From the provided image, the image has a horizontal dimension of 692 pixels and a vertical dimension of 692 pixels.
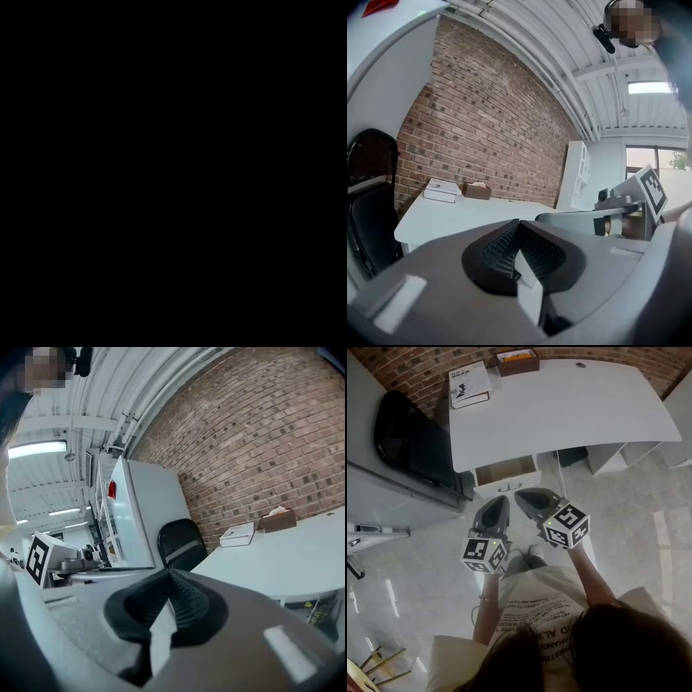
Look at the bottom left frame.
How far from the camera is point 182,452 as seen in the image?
3.147ft

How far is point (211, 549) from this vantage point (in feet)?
3.07

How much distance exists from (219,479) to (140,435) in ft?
5.32

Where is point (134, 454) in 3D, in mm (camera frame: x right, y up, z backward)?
(-709, 1238, -1657)

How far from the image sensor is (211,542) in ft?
3.05

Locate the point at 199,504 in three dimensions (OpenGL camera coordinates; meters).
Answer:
(0.254, 0.144, -0.952)

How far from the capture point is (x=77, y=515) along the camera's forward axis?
284.5 cm

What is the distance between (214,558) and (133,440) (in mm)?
2279

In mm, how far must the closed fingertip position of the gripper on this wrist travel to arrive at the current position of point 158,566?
553

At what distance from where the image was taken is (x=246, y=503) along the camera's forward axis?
66.1 centimetres

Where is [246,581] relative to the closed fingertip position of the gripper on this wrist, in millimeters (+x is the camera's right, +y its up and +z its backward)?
(236, -133, -136)

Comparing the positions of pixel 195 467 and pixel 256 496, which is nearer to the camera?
pixel 256 496

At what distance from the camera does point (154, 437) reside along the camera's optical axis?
1.20m

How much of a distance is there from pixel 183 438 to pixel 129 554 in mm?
1249

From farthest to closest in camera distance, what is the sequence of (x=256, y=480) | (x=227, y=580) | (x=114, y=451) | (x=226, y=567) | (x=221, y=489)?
(x=114, y=451) → (x=221, y=489) → (x=256, y=480) → (x=226, y=567) → (x=227, y=580)

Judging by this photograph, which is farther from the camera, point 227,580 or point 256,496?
point 256,496

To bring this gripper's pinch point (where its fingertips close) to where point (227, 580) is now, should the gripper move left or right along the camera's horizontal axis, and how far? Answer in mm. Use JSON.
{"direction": "right", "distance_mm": 193}

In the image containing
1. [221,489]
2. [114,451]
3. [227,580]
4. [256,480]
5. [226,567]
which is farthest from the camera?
[114,451]

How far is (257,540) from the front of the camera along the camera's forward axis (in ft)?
1.53

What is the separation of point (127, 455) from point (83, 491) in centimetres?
208.4

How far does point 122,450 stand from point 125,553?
1890 millimetres

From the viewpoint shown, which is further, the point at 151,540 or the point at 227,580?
the point at 151,540

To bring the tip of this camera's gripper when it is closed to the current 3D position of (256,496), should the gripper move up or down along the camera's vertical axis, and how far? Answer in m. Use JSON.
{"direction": "up", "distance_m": 0.218}

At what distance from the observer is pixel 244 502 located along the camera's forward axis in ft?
2.21

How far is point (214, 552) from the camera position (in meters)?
0.55

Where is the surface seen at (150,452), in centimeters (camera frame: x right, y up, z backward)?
(-31.7, 98.7, -132.5)

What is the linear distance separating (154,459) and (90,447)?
1578 mm
